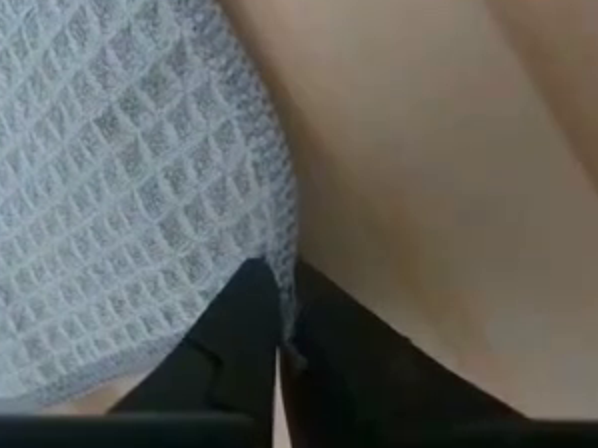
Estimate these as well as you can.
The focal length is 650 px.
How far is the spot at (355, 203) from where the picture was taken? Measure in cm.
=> 10.4 cm.
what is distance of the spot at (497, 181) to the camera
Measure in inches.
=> 3.7 in.
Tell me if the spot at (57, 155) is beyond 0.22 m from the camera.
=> No.
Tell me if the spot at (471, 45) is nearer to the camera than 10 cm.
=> Yes.
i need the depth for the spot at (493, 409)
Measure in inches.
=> 2.6 in.
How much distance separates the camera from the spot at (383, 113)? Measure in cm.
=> 9.4 cm.
